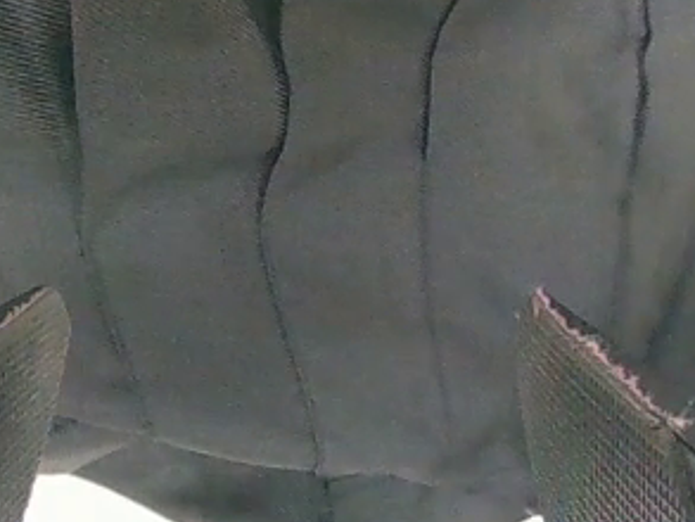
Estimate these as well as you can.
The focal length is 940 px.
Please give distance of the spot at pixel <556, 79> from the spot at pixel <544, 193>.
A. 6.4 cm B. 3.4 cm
B.

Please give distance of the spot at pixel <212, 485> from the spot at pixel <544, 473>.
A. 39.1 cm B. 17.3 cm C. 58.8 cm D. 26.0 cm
B.

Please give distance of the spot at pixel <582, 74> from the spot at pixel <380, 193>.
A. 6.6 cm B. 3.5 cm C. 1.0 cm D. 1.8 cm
A.

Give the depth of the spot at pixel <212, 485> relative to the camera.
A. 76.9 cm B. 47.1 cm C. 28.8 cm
C.

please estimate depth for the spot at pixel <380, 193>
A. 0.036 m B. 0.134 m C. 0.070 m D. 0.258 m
D.

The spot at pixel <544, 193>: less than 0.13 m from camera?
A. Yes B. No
B.

